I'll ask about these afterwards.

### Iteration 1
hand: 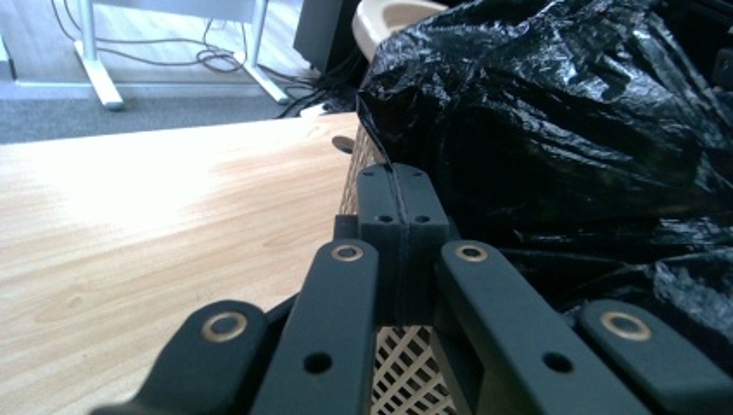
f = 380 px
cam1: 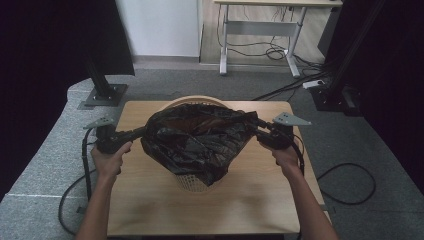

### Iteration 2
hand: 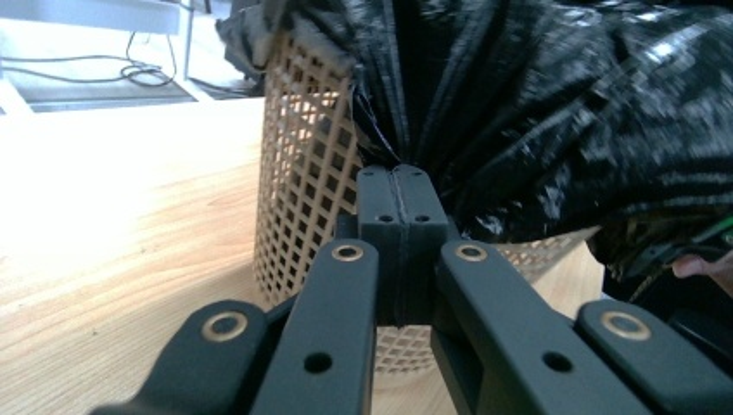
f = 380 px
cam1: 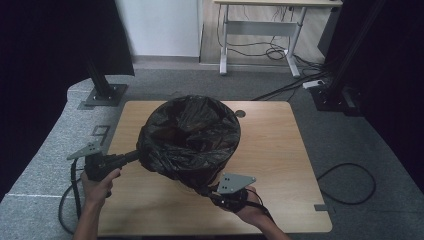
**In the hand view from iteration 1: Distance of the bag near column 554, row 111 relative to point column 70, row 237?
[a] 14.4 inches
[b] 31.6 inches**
[a] 14.4 inches

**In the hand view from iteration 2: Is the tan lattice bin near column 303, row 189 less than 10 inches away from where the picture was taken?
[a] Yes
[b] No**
[a] Yes

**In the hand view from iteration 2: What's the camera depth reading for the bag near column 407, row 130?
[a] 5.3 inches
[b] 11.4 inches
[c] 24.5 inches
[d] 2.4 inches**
[a] 5.3 inches

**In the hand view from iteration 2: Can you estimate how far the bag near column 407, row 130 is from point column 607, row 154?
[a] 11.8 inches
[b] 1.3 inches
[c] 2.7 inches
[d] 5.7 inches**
[c] 2.7 inches

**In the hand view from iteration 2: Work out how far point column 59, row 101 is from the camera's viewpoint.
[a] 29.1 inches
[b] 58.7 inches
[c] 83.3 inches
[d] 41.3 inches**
[b] 58.7 inches

